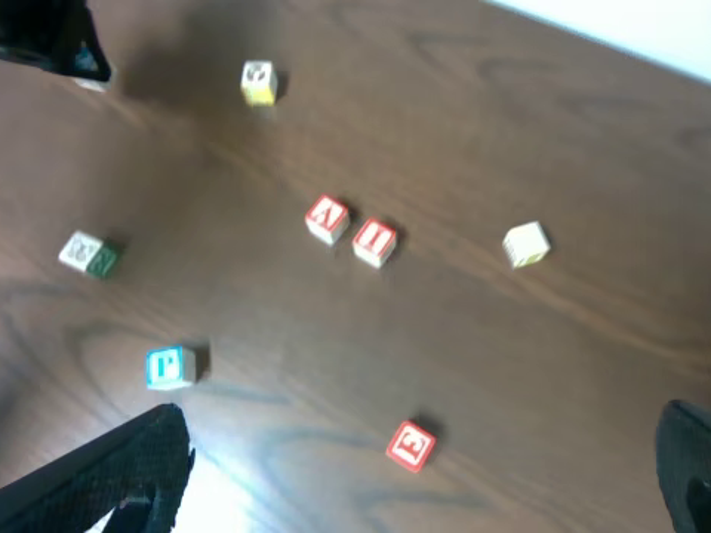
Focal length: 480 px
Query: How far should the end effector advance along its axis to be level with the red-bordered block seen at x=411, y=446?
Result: ~222 mm.
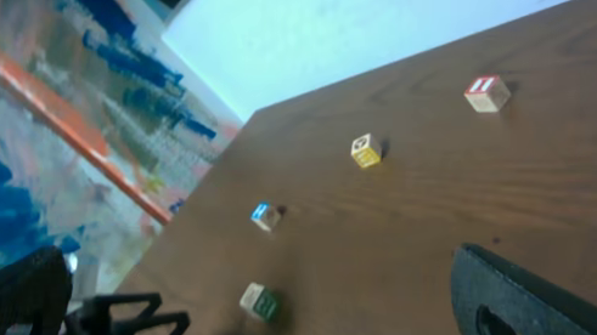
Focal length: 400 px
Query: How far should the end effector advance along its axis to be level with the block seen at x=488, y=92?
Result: ~345 mm.
